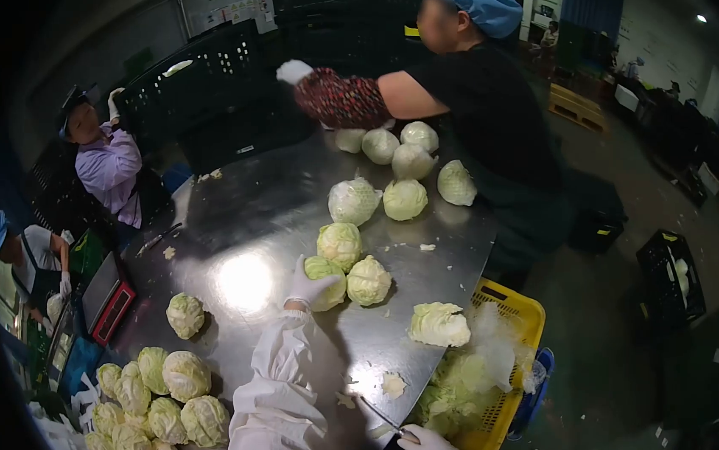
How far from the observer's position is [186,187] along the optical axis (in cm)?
118.0

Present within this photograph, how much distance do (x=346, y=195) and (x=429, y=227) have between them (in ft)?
0.877

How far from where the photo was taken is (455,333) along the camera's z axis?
53.3 cm

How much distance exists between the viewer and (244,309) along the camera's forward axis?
0.667 meters

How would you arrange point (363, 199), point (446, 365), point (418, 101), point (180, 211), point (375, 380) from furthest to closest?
1. point (180, 211)
2. point (446, 365)
3. point (363, 199)
4. point (375, 380)
5. point (418, 101)

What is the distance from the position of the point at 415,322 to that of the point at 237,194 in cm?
86.3

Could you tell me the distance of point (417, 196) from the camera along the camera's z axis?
27.72 inches

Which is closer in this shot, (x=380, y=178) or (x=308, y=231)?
(x=308, y=231)

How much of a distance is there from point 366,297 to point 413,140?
1.941 feet

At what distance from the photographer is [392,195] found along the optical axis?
2.389 feet

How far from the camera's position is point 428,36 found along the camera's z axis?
0.523 metres

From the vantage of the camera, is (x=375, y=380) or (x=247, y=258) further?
(x=247, y=258)

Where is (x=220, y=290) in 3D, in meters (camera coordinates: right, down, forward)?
(-0.450, 0.204, 0.732)

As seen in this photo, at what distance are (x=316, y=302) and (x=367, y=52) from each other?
107.0 centimetres

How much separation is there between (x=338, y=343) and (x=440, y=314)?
252mm

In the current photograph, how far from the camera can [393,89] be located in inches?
18.27

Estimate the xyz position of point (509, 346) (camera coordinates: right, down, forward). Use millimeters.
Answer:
(532, 445, 759)

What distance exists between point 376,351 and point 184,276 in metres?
0.766

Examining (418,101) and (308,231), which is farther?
(308,231)

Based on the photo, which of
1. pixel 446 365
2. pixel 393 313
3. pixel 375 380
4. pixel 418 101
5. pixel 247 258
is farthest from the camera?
pixel 446 365

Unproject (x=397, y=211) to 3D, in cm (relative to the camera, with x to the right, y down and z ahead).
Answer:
(10.7, -3.8, 72.5)

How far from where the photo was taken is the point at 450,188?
746 mm

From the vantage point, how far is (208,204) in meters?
1.010
